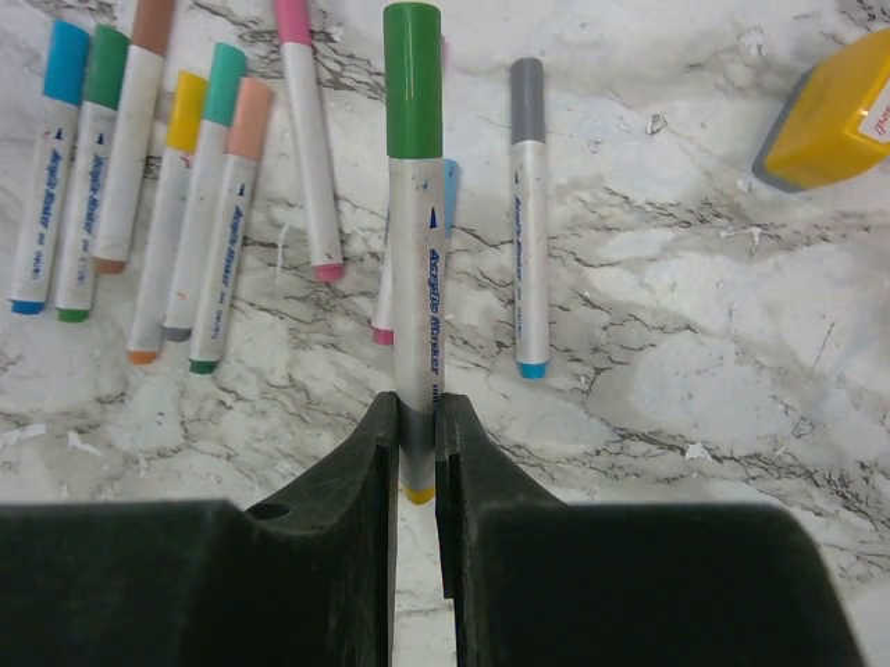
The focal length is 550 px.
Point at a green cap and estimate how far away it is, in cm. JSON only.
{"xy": [412, 24], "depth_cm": 10.9}
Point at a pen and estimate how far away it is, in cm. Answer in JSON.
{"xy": [70, 42], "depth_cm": 21.9}
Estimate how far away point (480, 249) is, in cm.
22.4
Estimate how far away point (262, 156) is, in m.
0.227
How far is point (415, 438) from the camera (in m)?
0.141
